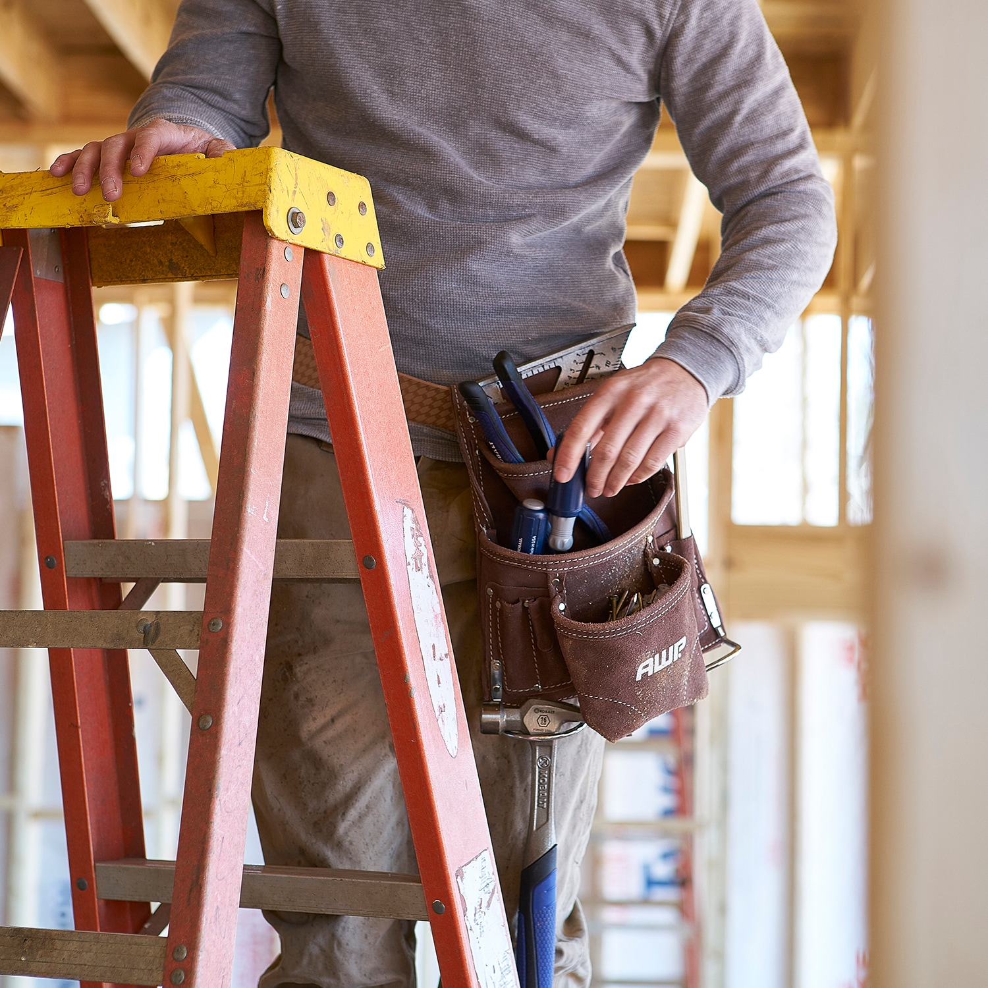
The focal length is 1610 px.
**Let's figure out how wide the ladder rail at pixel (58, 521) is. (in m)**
Around 0.07 meters

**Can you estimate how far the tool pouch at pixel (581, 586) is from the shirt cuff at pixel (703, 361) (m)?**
Around 0.24 meters

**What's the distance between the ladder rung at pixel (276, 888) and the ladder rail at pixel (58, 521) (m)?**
Around 0.37 meters

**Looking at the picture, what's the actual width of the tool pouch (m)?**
Around 0.21 meters

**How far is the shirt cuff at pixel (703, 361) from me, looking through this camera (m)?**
Around 1.38 meters

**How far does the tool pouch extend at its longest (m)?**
Around 0.35 meters

